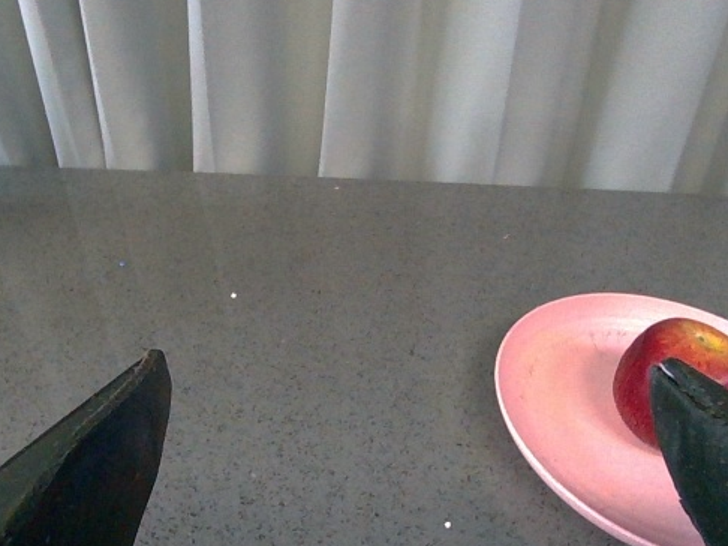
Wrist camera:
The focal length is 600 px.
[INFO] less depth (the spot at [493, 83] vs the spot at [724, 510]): the spot at [724, 510]
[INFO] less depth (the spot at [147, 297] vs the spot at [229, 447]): the spot at [229, 447]
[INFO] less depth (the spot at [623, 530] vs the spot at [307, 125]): the spot at [623, 530]
